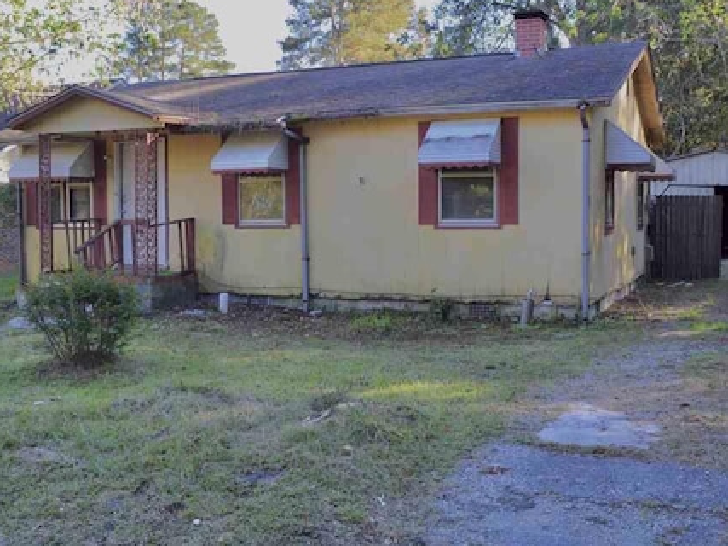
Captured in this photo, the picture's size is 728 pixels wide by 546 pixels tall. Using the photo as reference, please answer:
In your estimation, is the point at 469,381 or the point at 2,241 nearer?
the point at 469,381

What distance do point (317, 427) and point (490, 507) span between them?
1550mm

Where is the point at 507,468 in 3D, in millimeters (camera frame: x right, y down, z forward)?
(870, 1185, 5235)

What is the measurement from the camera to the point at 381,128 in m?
12.8

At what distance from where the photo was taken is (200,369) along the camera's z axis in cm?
868

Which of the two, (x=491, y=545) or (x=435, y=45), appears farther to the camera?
(x=435, y=45)

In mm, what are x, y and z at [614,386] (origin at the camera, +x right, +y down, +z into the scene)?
(2233, 1010, 7672)

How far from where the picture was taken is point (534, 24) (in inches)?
563

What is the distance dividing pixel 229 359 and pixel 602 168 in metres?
6.49

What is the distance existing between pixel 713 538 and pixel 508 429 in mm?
2142

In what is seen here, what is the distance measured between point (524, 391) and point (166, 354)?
4241 mm

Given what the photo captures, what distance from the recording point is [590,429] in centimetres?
611

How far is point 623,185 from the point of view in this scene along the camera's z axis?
15.4 meters

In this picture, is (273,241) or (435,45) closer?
(273,241)

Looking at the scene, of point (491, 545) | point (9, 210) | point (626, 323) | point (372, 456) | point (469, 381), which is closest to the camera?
point (491, 545)

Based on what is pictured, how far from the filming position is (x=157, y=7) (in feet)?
53.0

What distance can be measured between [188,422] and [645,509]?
10.3ft

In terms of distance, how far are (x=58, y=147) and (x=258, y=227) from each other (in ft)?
12.8

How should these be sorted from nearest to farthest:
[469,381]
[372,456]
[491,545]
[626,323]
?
[491,545] → [372,456] → [469,381] → [626,323]

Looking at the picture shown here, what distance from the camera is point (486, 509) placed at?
4.56m

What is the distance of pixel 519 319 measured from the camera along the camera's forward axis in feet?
39.4

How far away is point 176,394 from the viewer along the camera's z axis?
23.3 ft

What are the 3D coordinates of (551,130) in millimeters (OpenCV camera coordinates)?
(2569, -1951, 11739)
